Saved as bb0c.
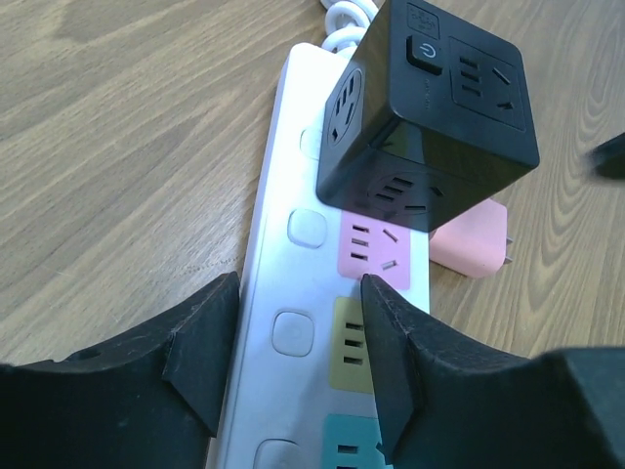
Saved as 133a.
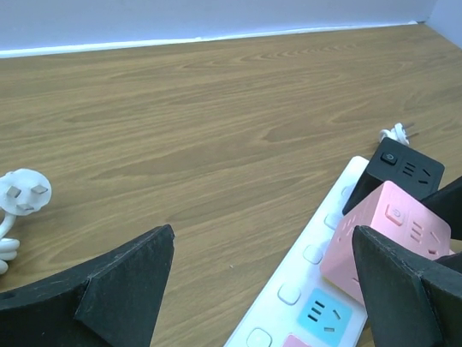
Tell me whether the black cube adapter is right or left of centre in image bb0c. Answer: right
